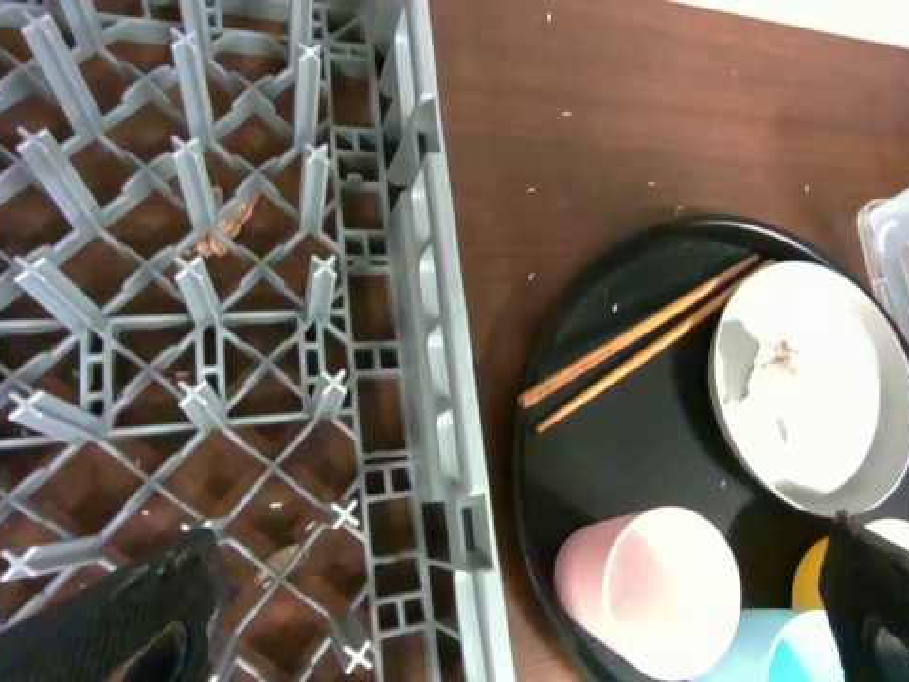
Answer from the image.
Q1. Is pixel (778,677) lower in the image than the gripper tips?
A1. yes

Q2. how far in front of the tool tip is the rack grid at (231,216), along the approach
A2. 26.0cm

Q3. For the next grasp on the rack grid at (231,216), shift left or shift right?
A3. left

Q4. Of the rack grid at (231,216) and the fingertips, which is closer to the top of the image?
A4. the rack grid at (231,216)

